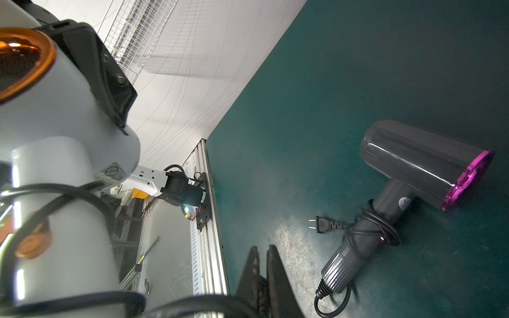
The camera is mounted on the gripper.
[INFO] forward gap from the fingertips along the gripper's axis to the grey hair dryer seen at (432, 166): 0.112 meters.
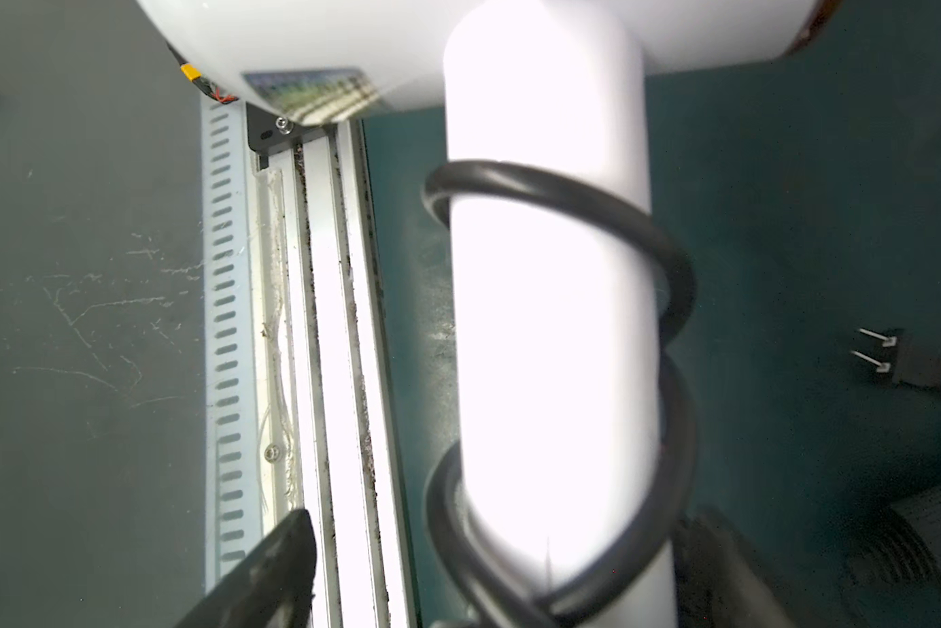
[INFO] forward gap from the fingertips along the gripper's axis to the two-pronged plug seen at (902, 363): 0.124 meters.
